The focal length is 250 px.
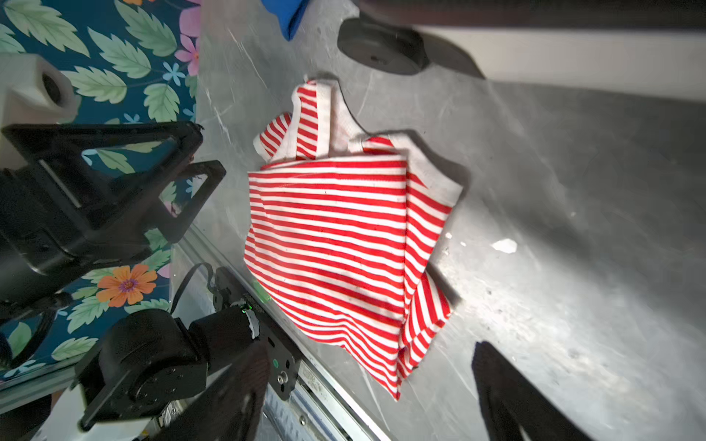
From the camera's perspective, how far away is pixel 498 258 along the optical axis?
15.5 cm

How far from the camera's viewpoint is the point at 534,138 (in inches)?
5.45

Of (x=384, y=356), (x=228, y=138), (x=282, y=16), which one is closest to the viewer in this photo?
(x=384, y=356)

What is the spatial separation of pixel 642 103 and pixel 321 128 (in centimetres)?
19.5

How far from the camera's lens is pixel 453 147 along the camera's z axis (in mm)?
164

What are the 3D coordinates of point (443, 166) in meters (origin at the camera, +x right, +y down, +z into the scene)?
(0.052, -0.030, 0.169)

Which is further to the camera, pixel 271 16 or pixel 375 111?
pixel 271 16

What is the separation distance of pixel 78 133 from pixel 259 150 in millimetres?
135

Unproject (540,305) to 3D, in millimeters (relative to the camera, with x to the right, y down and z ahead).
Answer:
(101, 51, 144)

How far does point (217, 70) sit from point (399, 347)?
15.42 inches

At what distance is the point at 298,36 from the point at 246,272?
27.4 centimetres

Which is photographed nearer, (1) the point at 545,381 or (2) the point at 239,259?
(1) the point at 545,381

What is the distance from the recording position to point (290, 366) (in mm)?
282

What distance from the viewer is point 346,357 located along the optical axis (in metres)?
0.238

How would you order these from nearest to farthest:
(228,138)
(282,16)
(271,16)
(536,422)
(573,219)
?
(536,422), (573,219), (282,16), (271,16), (228,138)

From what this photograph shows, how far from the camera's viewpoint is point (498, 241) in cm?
15.4

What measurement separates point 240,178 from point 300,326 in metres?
0.200

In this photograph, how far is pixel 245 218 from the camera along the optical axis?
32.7cm

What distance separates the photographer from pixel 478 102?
0.502 feet

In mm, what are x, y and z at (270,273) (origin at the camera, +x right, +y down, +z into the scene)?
(-102, 59, 259)

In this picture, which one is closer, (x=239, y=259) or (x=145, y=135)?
(x=145, y=135)

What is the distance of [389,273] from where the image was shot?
7.32 inches

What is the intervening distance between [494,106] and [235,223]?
1.090 feet
